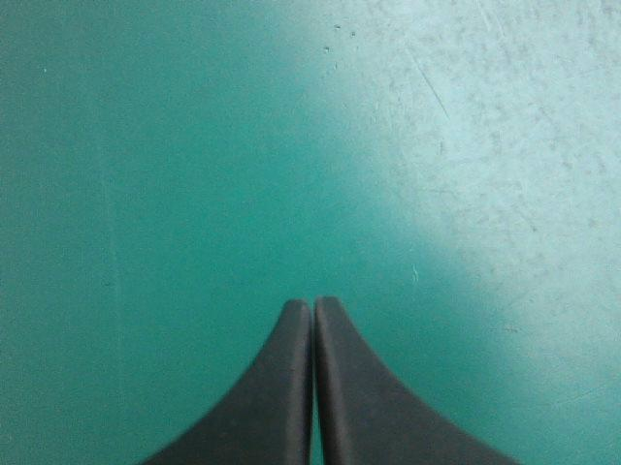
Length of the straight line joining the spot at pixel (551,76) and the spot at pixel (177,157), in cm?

About 21.3 cm, straight-line.

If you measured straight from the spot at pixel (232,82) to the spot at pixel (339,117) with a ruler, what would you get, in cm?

It comes to 7.1 cm.

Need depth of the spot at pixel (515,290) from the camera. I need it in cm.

Approximately 23.8 cm.

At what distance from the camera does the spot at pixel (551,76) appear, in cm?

Looks like 24.1 cm.

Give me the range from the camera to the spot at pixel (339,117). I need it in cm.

Somewhere near 27.0 cm.

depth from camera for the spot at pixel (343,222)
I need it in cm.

Roughly 26.5 cm.

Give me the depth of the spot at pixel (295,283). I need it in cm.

I'd estimate 27.1 cm.

